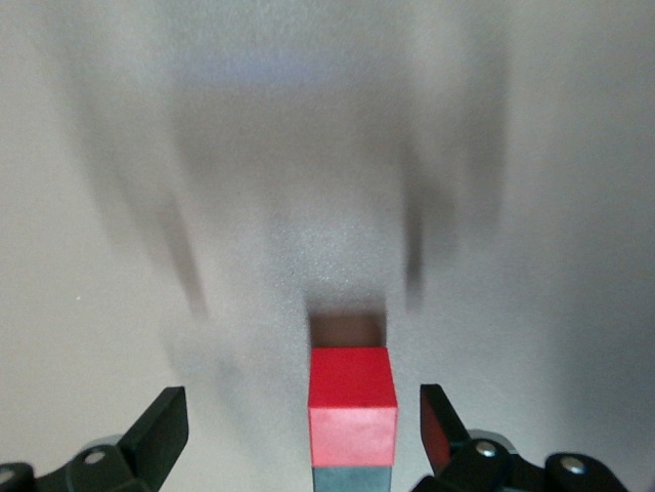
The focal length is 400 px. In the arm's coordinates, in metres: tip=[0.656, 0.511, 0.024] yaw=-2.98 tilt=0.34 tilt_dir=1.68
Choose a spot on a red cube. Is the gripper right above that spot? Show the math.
Red cube: pixel (351, 420)
Spot straight below the gripper: (303, 392)
Offset right in the picture ≈ 0.019 m
Offset up in the picture ≈ 0.001 m
Picture right, in the arm's axes = (cos(yaw), sin(yaw)) = (cos(-2.98), sin(-2.98)) = (-0.987, -0.161)
Picture up, in the arm's axes = (-sin(yaw), cos(yaw)) = (0.161, -0.987)
Move = offset right · picture right + offset up · picture up = 0.019 · (-0.987, -0.161) + 0.001 · (0.161, -0.987) = (-0.019, -0.004) m
Target = tip + move = (0.656, 0.511) + (-0.019, -0.004) = (0.637, 0.507) m
Length of the move = √((-0.019)² + (-0.004)²) = 0.019 m
Lined up (within 0.02 m)? 0.019 < 0.02, so yes
